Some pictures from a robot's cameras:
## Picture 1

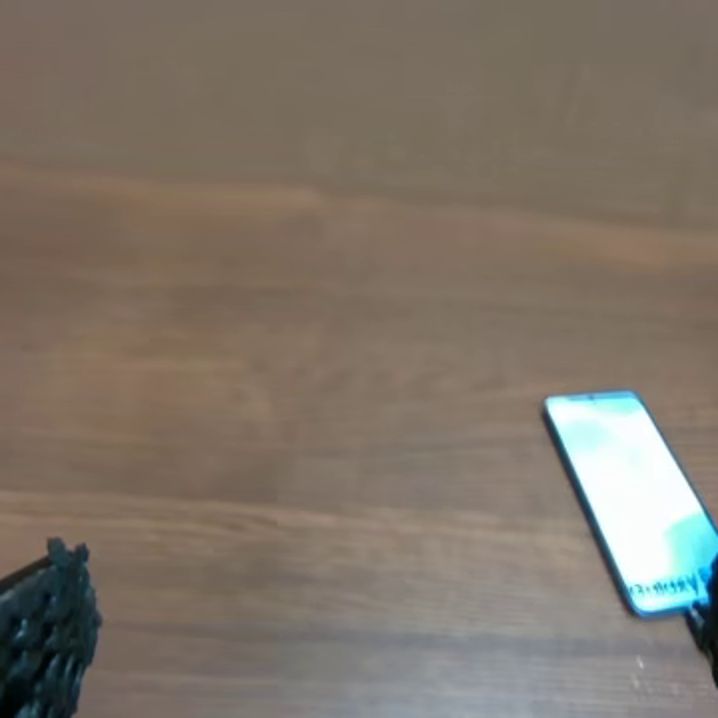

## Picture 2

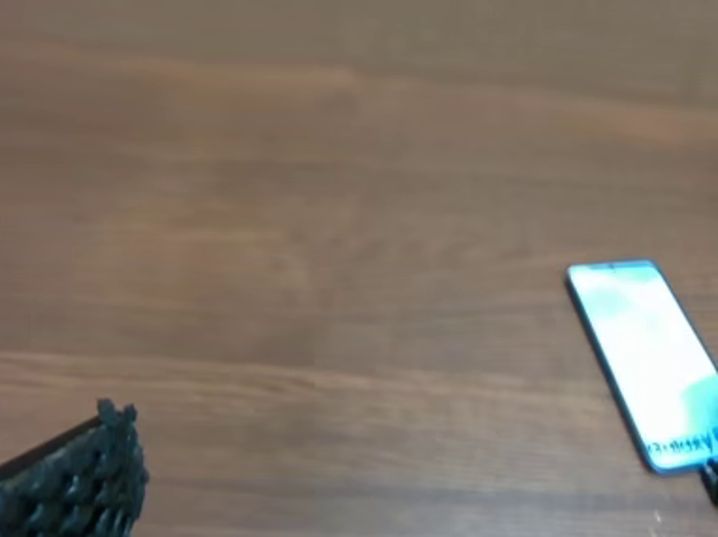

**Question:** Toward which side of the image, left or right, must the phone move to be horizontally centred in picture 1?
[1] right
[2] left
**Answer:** [2] left

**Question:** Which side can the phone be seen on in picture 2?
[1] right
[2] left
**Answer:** [1] right

